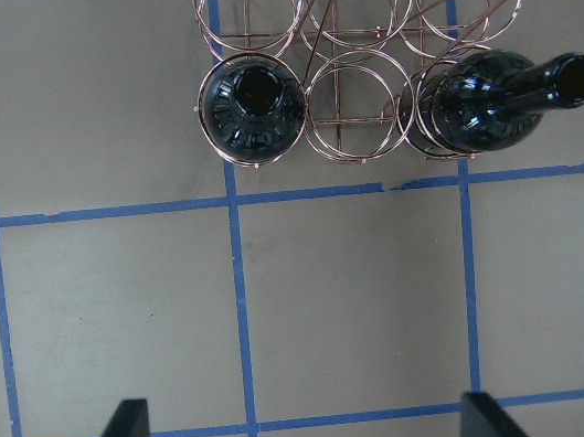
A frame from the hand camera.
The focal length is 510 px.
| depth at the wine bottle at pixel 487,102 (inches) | 13 |
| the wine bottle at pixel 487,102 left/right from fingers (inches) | 5 right |
